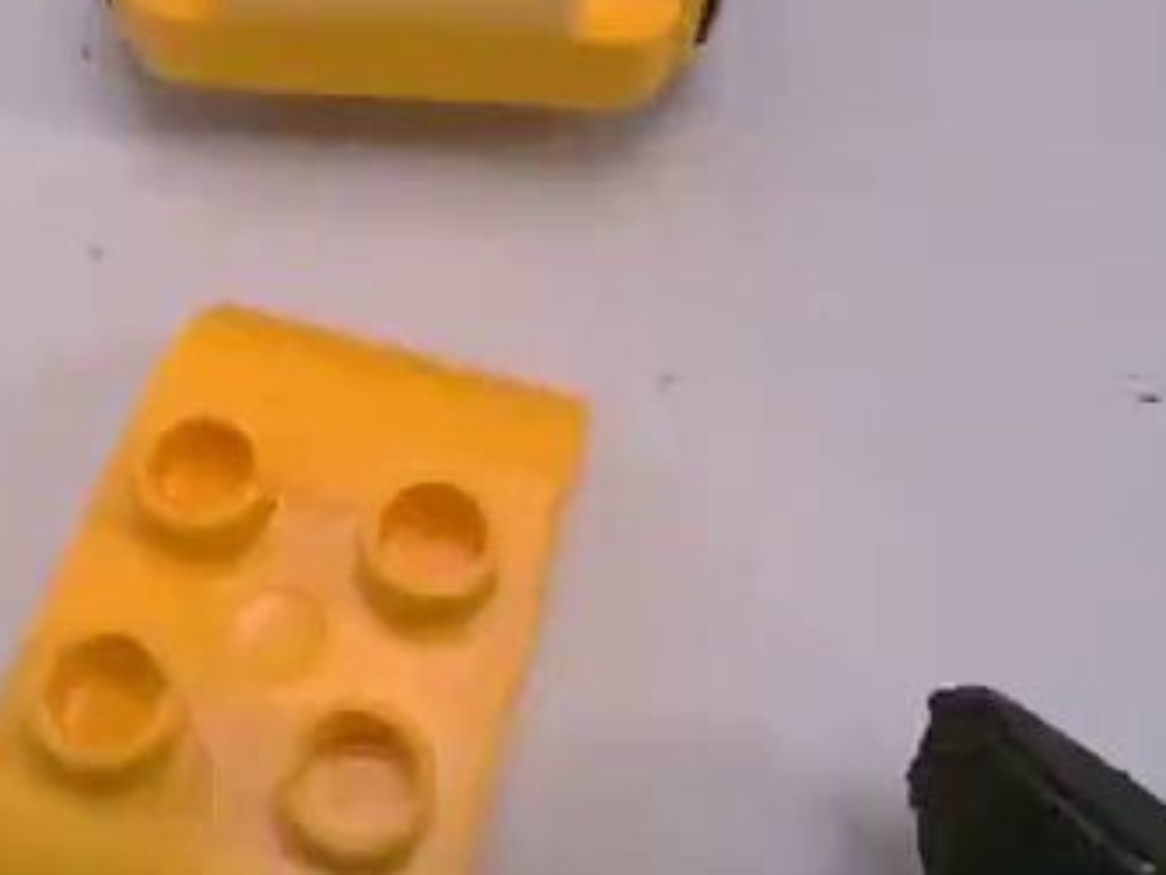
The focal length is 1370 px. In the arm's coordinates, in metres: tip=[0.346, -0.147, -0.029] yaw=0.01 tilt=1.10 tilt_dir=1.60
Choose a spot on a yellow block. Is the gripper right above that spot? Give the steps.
Yellow block: pixel (197, 873)
Spot straight below the gripper: (408, 771)
Gap right in the picture ≈ -0.012 m
Gap up in the picture ≈ -0.009 m
Picture right, in the arm's axes = (cos(yaw), sin(yaw)) = (cos(0.01), sin(0.01)) = (1.000, 0.010)
Picture up, in the arm's axes = (-sin(yaw), cos(yaw)) = (-0.010, 1.000)
Move = gap right × picture right + gap up × picture up = -0.012 × (1.000, 0.010) + (-0.009) × (-0.010, 1.000) = (-0.012, -0.009) m
Target = tip + move = (0.346, -0.147) + (-0.012, -0.009) = (0.334, -0.156) m
Distance to move = √((-0.012)² + (-0.009)²) = 0.015 m
Lined up (within 0.02 m)? 0.015 < 0.02, so yes
